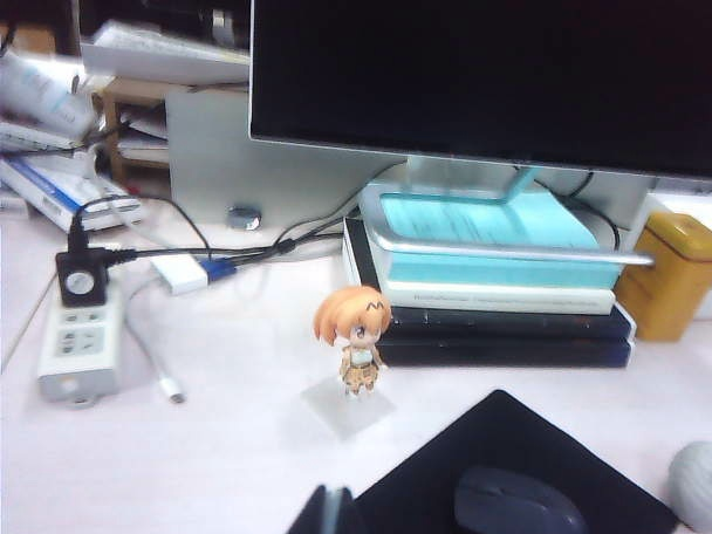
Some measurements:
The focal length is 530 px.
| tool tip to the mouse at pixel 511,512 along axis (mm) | 186 |
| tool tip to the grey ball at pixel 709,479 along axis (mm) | 226 |
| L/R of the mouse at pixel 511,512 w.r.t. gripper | right |
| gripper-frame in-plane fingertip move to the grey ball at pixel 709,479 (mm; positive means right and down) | 258, 255 |
